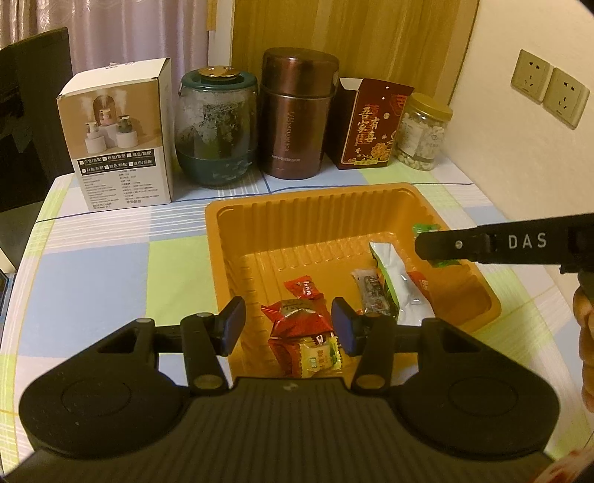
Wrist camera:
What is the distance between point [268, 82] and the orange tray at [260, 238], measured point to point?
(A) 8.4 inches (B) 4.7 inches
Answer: (A)
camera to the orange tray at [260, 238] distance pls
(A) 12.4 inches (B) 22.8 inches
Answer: (A)
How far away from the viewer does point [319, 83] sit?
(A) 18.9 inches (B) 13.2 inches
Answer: (B)
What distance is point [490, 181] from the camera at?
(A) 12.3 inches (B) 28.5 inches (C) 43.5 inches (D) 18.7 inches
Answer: (D)
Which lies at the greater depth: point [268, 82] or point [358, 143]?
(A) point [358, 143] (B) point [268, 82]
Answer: (A)
